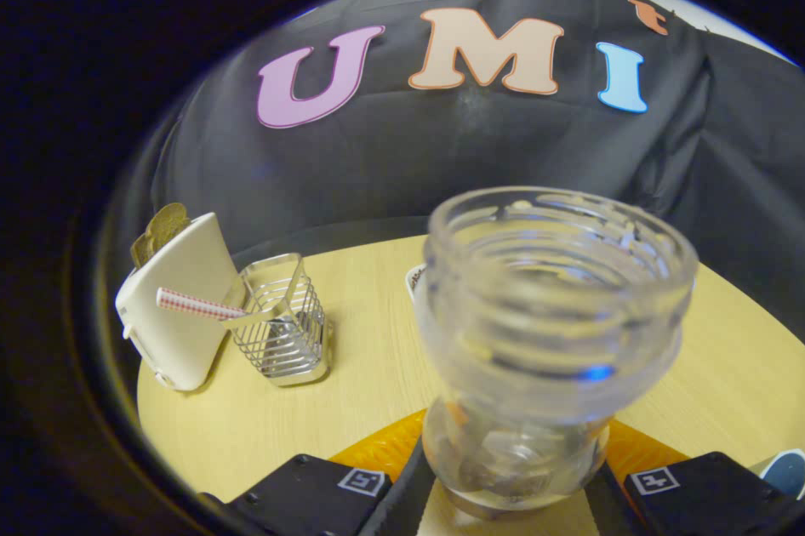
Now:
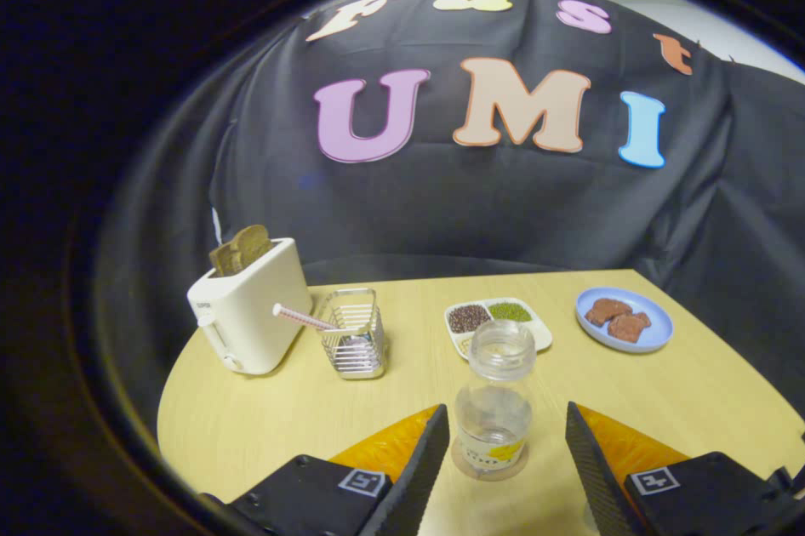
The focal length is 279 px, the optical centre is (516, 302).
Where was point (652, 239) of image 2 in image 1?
[639, 186]
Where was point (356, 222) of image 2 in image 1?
[299, 190]
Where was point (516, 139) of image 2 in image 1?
[483, 80]
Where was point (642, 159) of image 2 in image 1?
[624, 104]
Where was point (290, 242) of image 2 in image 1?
[208, 218]
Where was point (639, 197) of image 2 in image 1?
[623, 142]
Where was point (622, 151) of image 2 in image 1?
[601, 95]
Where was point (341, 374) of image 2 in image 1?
[274, 381]
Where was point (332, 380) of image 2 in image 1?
[265, 390]
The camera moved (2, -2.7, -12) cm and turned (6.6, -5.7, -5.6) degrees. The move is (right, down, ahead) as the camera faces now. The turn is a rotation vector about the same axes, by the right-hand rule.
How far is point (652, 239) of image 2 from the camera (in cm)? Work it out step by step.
In image 1: (639, 186)
Lens distortion: too large to triangulate
Estimated depth ≈ 85.7 cm
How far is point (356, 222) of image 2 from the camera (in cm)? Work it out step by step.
In image 1: (299, 190)
Lens distortion: too large to triangulate
Estimated depth ≈ 59.4 cm
